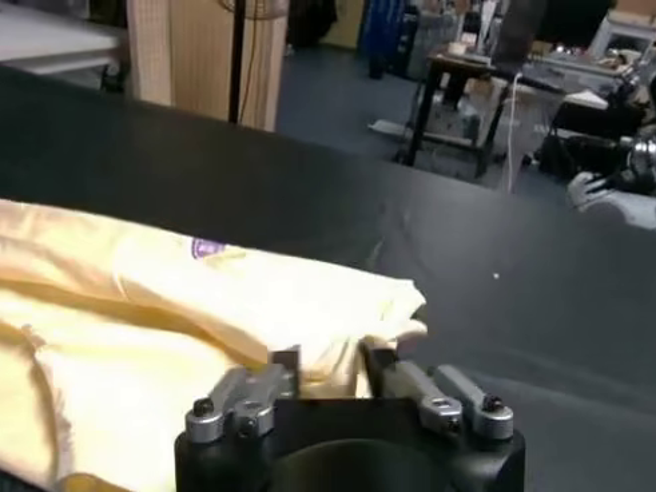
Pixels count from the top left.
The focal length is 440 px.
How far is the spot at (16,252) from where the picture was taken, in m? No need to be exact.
0.28 meters
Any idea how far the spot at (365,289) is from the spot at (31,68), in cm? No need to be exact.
98 centimeters
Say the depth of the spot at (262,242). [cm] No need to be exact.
39 centimeters
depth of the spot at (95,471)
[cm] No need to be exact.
22 centimeters
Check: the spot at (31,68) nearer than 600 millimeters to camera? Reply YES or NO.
NO
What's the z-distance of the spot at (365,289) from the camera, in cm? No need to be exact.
30 centimeters
